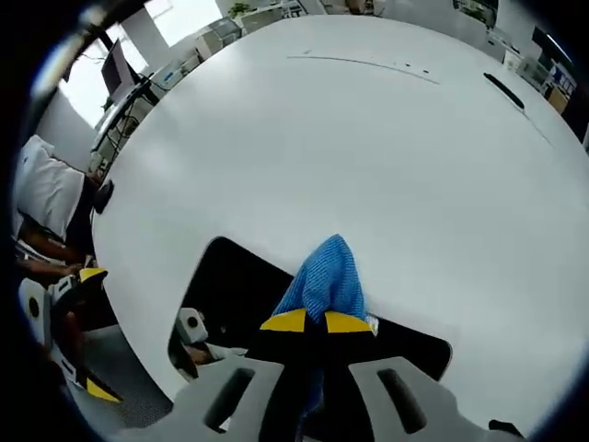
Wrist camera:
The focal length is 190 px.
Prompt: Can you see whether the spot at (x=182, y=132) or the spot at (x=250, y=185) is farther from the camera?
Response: the spot at (x=182, y=132)

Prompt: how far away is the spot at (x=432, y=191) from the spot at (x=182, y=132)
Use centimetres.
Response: 36.4 cm

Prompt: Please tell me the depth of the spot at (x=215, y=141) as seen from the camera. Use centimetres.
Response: 22.0 cm

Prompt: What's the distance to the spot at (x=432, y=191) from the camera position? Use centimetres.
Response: 14.3 cm

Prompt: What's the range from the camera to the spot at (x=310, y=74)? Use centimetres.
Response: 24.0 cm

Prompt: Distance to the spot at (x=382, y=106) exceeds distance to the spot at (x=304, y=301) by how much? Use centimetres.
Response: 8.5 cm

